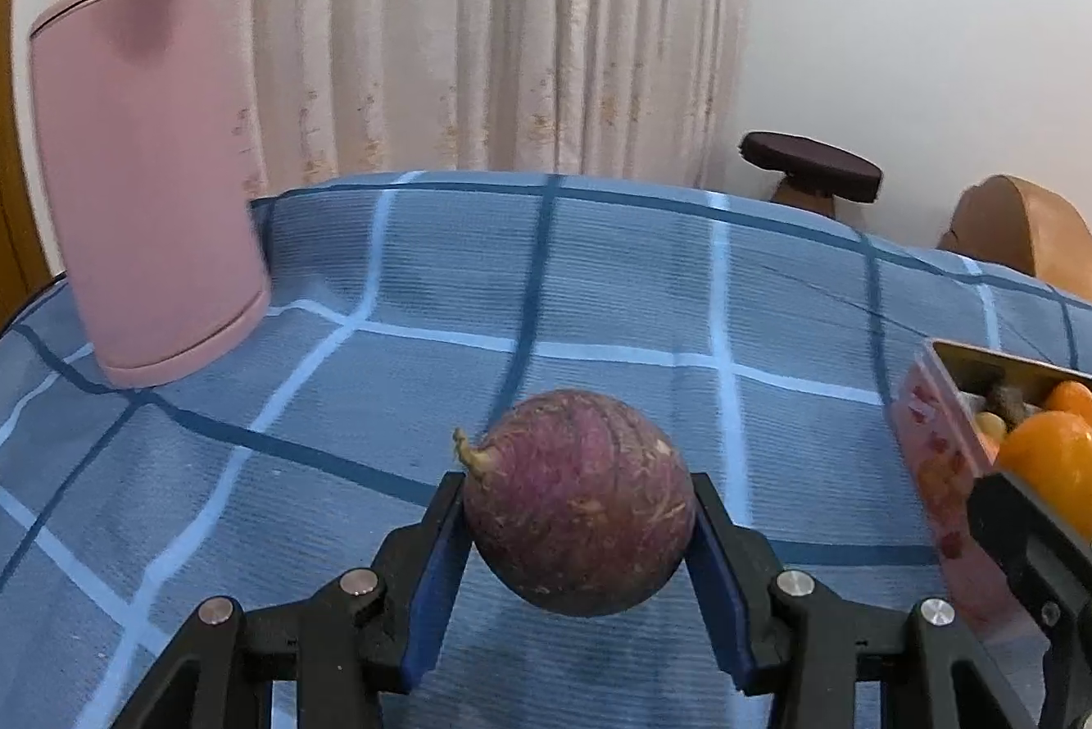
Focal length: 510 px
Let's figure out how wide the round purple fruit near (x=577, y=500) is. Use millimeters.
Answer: roughly 43 millimeters
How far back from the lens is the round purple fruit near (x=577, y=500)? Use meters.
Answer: roughly 0.084 meters
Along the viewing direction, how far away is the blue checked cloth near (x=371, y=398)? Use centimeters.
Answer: roughly 22.2 centimeters
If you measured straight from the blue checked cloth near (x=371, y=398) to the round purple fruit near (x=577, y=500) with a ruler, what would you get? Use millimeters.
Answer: roughly 168 millimeters
